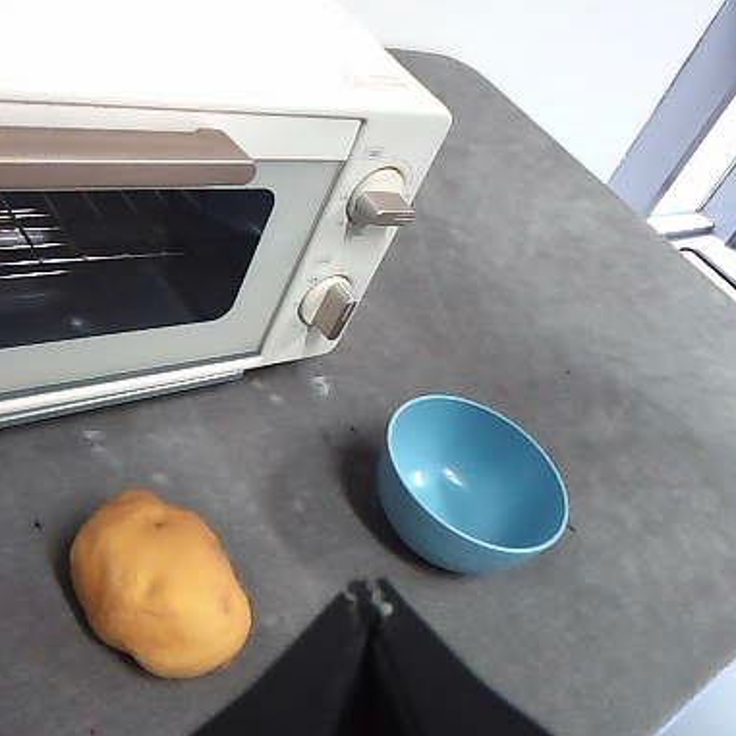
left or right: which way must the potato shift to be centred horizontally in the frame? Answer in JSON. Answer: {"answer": "right"}
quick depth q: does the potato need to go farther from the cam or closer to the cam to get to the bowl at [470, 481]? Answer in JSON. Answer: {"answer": "farther"}
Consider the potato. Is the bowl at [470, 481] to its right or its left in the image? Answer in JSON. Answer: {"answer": "right"}
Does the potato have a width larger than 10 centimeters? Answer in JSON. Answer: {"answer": false}
